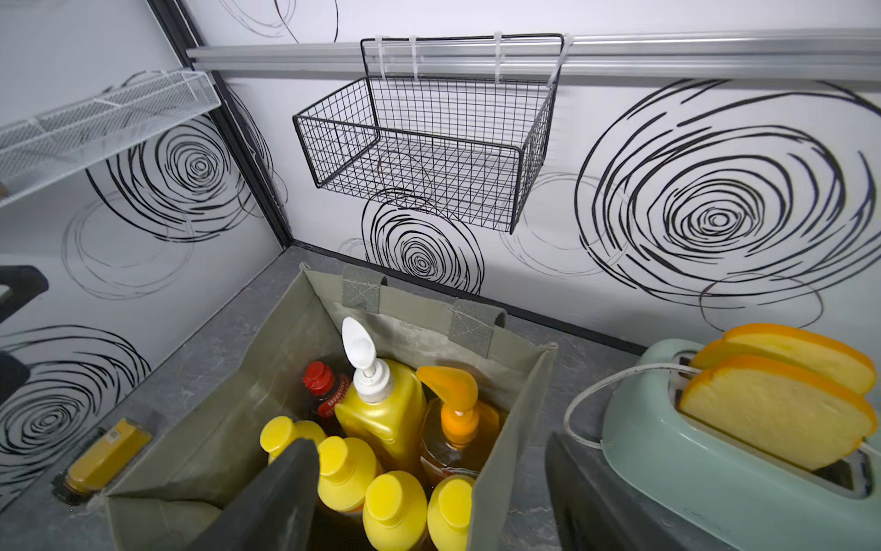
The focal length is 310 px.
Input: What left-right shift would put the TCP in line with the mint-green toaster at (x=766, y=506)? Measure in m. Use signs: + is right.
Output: 0.311
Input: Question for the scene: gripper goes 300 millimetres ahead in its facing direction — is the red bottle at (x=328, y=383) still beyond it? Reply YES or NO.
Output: NO
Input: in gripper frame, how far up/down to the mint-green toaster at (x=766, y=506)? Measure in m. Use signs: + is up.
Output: -0.221
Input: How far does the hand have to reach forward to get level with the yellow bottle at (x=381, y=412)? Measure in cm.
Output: 14.3
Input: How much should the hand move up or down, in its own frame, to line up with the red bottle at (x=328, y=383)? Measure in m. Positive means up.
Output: -0.160
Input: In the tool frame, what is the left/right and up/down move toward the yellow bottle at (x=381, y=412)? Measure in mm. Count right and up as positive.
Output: (-49, -151)
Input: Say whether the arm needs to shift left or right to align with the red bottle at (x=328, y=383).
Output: left
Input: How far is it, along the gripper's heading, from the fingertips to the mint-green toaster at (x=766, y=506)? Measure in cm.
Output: 10.7
